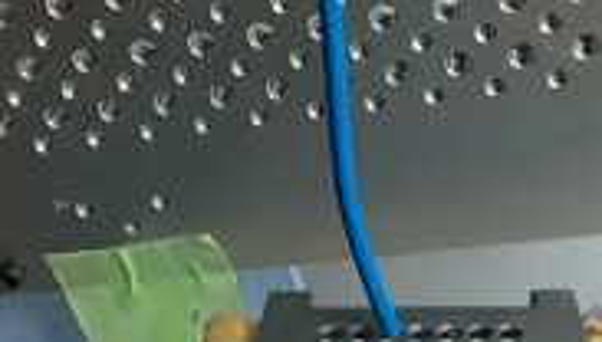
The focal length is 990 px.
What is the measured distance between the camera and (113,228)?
1.238 feet

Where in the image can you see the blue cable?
(330, 64)

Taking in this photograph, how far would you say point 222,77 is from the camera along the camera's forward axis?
0.33m

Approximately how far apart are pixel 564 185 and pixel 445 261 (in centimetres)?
5.9

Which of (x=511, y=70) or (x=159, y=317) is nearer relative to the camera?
(x=511, y=70)

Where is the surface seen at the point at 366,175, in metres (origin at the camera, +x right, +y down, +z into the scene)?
(0.023, 0.002, 0.342)

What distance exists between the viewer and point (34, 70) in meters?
0.34

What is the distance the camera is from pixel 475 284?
1.220 ft

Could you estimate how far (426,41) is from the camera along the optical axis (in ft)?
1.02

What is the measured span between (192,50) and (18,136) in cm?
7.6

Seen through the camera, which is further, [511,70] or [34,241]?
[34,241]

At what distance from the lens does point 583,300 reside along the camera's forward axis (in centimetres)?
37.0

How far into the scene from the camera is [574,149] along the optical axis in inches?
12.64

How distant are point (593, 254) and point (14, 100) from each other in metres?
0.21

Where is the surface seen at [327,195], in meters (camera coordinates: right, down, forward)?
(0.009, 0.009, 0.351)

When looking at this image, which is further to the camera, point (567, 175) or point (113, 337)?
point (113, 337)

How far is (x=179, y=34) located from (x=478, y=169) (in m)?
0.11

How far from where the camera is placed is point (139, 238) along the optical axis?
37.9 cm
